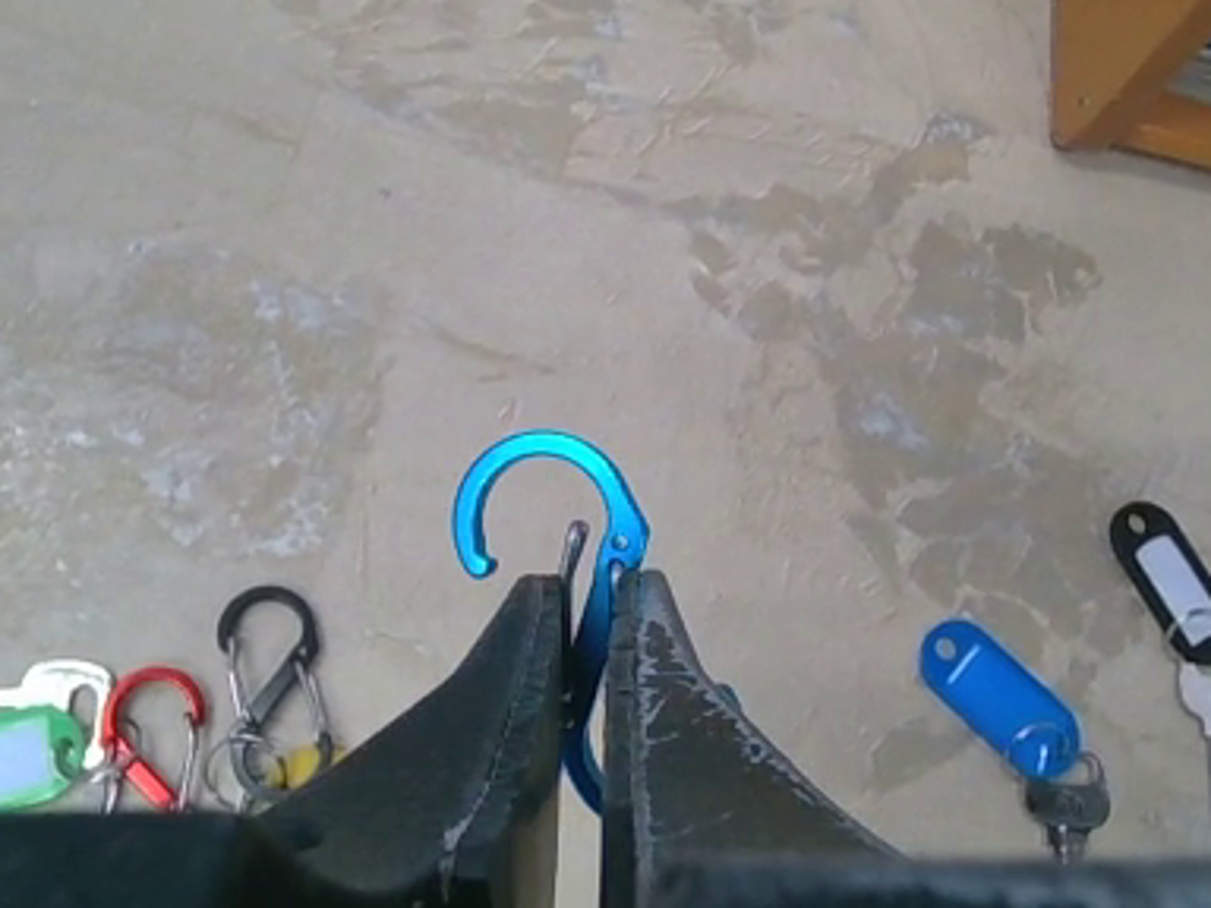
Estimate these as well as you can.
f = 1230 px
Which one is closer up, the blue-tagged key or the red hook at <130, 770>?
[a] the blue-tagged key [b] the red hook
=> b
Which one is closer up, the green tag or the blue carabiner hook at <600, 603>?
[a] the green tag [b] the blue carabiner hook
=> b
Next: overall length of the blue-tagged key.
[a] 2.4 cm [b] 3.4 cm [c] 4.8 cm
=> c
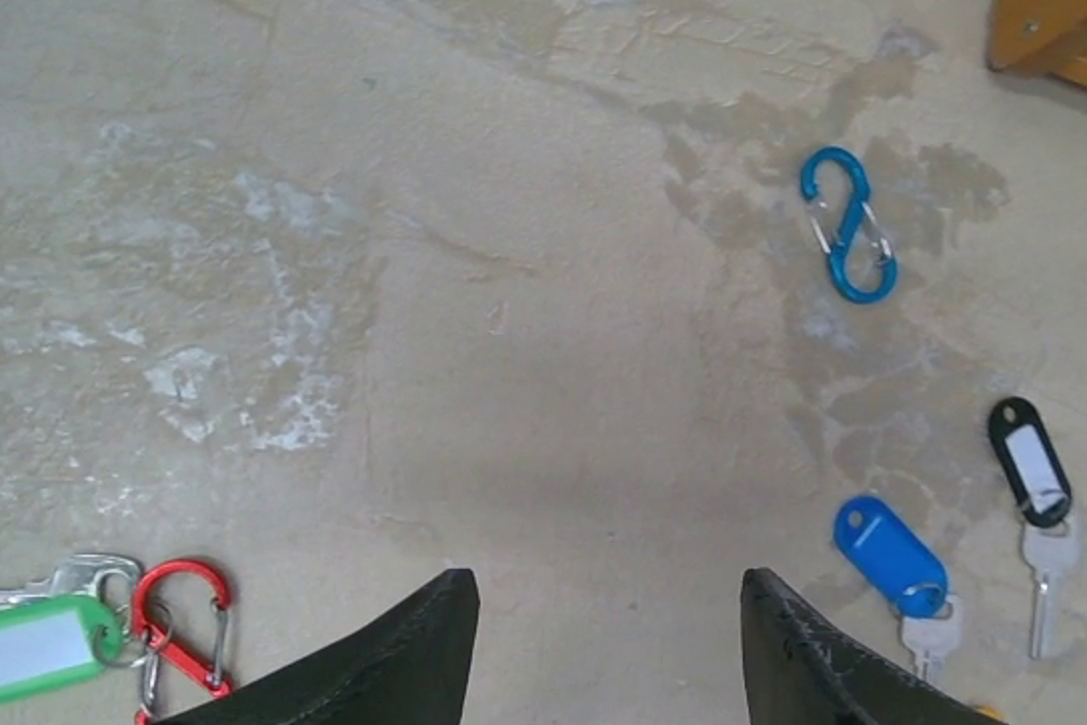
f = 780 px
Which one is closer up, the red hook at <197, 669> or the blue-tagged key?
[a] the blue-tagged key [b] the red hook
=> b
